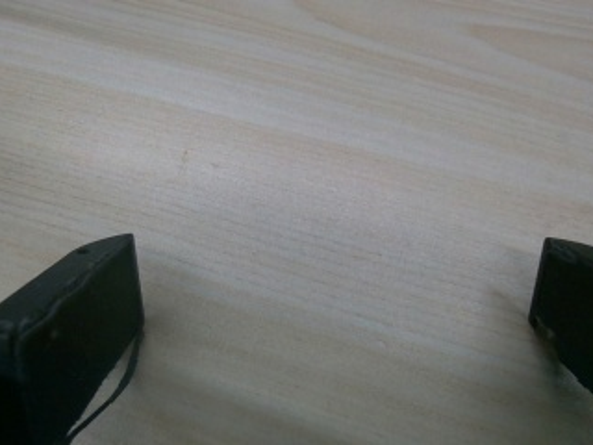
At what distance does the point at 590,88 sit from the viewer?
5.20 inches

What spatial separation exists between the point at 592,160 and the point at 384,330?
8.4cm

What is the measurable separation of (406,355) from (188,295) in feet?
0.18

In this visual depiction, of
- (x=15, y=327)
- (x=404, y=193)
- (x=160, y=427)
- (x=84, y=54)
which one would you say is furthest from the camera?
(x=84, y=54)

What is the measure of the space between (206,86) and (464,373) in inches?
4.41

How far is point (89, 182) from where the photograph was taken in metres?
0.12

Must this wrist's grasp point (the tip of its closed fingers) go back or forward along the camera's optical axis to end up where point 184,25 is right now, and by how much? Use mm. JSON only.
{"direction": "forward", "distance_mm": 33}

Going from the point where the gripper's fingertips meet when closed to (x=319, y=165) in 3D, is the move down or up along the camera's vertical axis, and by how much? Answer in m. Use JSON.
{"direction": "up", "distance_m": 0.023}

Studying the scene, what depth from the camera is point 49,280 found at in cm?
6.3

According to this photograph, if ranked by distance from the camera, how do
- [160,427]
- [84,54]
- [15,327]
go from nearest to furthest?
[15,327] → [160,427] → [84,54]

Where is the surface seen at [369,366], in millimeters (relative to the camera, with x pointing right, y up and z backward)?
(17, -34, -94)

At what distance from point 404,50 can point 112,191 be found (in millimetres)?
107

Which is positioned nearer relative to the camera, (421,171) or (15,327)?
(15,327)

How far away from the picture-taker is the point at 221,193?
4.47 inches

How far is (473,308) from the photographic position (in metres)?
0.10

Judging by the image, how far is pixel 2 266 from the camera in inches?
4.11

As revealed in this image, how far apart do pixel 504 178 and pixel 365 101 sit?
1.89 inches

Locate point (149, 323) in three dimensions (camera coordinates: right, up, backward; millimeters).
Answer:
(-36, -25, -99)

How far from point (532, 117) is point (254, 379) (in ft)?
0.38

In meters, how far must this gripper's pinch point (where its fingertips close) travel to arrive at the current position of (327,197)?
0.01

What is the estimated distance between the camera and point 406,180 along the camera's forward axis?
0.12m

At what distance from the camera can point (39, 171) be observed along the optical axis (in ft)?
0.39

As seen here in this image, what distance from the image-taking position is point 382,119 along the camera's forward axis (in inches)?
4.92

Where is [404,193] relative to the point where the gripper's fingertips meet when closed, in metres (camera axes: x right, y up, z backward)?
(0.021, 0.014, -0.001)

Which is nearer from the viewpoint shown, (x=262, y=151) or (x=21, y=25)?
(x=262, y=151)

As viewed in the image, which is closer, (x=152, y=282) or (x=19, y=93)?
(x=152, y=282)

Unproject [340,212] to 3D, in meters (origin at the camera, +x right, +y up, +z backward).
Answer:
(0.012, 0.003, -0.110)
